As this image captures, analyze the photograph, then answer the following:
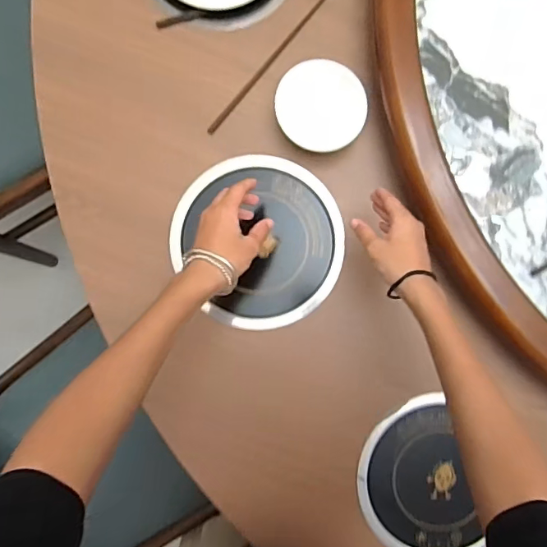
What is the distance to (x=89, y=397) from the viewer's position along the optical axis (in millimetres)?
376

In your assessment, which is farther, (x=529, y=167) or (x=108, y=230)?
(x=108, y=230)

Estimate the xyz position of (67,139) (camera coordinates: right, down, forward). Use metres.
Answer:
(-0.256, -0.170, 0.654)

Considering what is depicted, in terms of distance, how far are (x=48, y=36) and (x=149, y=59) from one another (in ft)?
0.407

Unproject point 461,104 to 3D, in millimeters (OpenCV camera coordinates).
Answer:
(233, -205, 559)

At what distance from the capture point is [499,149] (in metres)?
0.551

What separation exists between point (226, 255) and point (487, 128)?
0.352 metres

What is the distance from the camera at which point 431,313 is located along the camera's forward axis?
0.432 metres

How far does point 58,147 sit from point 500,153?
556 millimetres

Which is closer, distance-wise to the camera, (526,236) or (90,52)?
(526,236)

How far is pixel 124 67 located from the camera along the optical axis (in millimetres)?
662

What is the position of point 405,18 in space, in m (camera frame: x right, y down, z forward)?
(0.164, -0.306, 0.563)

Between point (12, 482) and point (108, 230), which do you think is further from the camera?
point (108, 230)

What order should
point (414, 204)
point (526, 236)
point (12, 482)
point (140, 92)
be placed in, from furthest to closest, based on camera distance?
point (140, 92), point (414, 204), point (526, 236), point (12, 482)

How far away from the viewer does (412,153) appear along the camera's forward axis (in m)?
0.568

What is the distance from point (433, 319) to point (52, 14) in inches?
24.12

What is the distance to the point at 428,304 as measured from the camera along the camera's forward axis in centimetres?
43.7

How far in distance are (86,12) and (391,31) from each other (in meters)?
0.396

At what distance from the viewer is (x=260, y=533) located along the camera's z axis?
0.638 meters

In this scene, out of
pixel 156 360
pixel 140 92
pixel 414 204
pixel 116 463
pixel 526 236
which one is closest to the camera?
pixel 156 360

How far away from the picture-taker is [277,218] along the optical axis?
711 mm

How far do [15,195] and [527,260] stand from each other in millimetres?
983

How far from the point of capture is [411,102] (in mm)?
566
